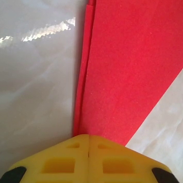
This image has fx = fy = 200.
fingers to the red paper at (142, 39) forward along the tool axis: 34 millimetres
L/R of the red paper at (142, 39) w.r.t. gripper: right
